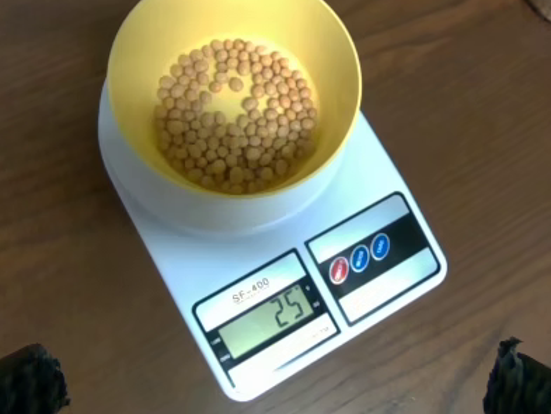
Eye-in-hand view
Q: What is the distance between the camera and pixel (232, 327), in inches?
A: 9.8 in.
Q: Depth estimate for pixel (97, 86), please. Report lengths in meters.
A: 0.296 m.
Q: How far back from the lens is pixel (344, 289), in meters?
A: 0.262 m.
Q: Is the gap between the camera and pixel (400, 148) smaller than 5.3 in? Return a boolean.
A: False
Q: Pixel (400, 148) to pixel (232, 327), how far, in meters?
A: 0.160 m.
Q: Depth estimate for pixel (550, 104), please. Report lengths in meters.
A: 0.322 m.
